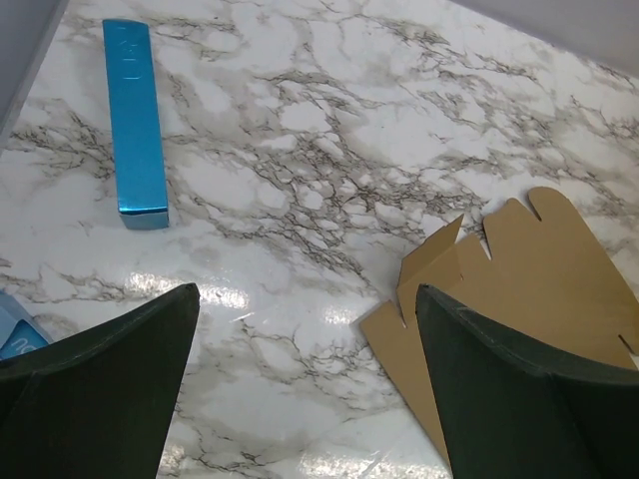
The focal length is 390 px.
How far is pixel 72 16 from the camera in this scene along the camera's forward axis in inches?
15.81

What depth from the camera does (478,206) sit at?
1.580 ft

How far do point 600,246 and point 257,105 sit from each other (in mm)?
478

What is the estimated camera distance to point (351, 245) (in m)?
0.426

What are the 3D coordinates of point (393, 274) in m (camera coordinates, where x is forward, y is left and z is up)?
(0.431, -0.079, -0.034)

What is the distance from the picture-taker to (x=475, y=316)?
10.7cm

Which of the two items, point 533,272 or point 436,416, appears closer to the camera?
point 436,416

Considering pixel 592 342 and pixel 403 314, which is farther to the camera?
pixel 592 342

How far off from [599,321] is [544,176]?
19.9 cm

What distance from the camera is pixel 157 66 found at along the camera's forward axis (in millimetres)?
413

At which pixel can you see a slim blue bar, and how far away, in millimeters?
(135, 120), 344 millimeters

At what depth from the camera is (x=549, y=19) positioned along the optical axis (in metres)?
0.562

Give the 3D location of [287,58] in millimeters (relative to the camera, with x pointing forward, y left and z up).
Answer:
(457, 41, 218)

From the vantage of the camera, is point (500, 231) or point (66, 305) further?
point (500, 231)

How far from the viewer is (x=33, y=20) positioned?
390 millimetres

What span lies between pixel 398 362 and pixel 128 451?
0.344 meters

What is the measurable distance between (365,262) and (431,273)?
7.2cm

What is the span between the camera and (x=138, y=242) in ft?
1.214
